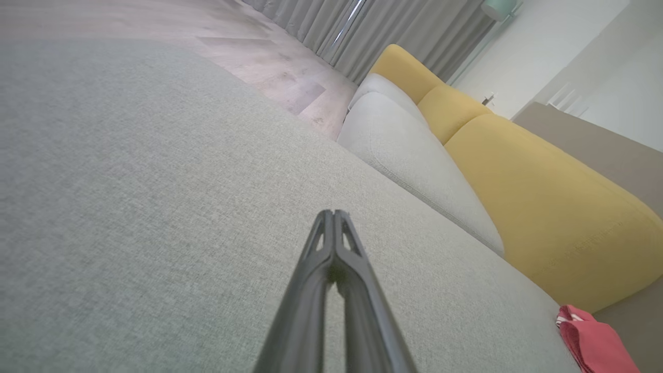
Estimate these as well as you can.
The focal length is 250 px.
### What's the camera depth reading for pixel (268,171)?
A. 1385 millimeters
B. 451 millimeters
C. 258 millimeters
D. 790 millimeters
C.

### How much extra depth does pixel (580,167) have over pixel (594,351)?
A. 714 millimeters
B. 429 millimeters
B.

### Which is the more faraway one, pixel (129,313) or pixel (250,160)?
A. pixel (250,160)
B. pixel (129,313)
A.

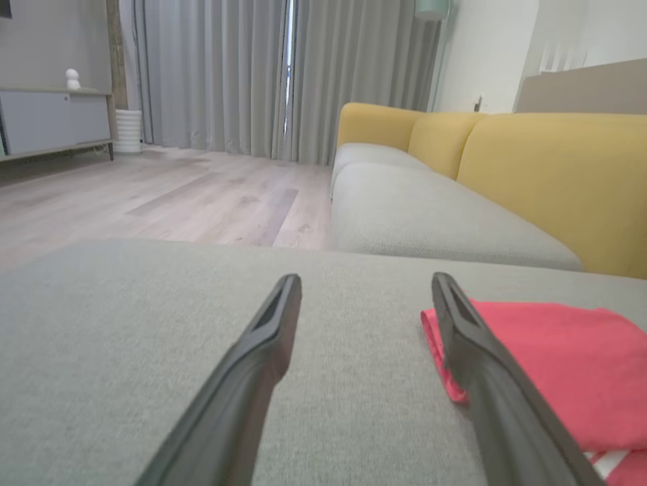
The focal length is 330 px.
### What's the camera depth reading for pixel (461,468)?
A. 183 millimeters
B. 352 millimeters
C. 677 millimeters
A.

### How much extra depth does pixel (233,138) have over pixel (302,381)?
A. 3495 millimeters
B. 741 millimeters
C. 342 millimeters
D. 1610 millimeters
A.

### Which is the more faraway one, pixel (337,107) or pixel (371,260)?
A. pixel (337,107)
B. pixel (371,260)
A.

